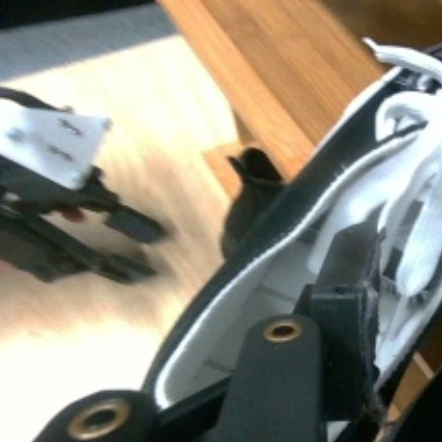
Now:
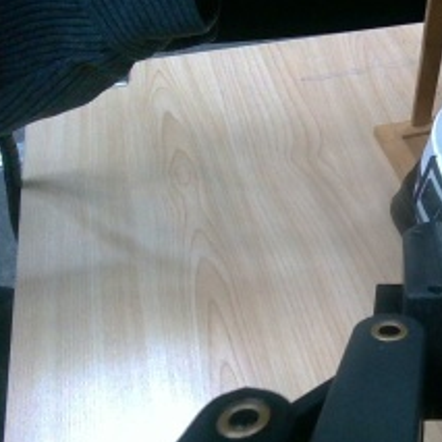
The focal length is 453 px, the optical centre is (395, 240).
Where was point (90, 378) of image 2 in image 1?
out of view
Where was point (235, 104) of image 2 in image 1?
hidden
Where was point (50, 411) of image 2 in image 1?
out of view
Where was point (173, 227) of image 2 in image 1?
out of view
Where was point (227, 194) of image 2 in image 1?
hidden
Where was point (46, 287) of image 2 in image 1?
out of view
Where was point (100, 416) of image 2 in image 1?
out of view
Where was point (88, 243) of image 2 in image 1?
out of view
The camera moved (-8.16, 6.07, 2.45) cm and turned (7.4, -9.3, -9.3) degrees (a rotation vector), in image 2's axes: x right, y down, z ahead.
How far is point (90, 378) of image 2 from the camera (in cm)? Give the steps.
Same point in image 1: out of view, so can't triangulate
Depth by eye ≈ 28.9 cm
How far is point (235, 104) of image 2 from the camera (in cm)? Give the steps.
Same point in image 1: hidden, so can't triangulate
Depth by eye ≈ 45.5 cm
